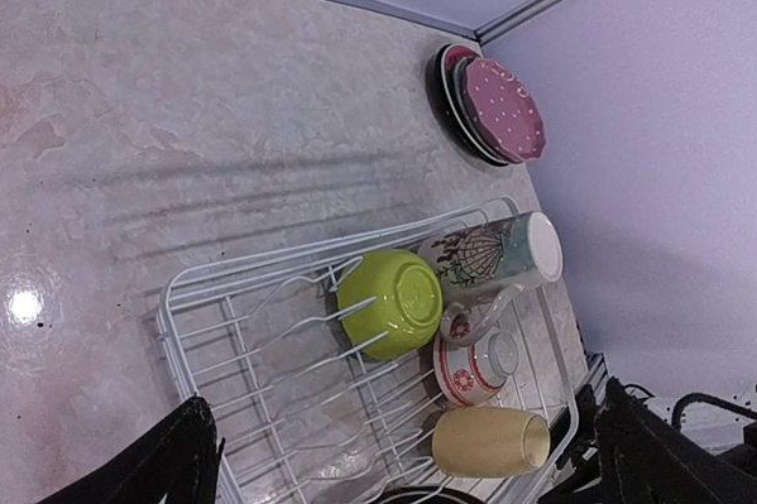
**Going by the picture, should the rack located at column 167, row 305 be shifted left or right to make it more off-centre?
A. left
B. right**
A.

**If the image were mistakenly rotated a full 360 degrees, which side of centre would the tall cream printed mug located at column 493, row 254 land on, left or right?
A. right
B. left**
A.

